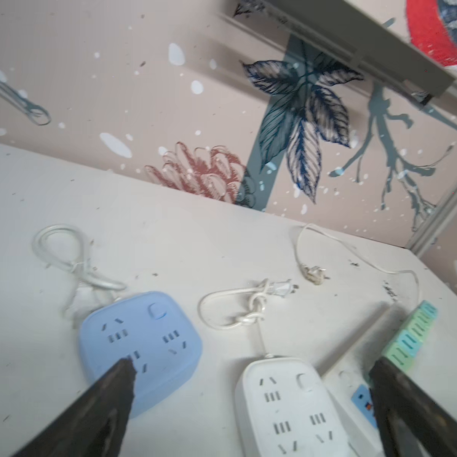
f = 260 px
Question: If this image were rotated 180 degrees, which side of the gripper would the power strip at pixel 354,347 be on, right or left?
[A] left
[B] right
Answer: A

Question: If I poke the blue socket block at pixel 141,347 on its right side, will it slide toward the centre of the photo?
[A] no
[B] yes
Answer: A

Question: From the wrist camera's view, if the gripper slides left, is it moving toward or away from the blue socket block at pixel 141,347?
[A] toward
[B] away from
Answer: A

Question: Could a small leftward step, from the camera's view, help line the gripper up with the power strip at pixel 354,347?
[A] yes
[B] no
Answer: B

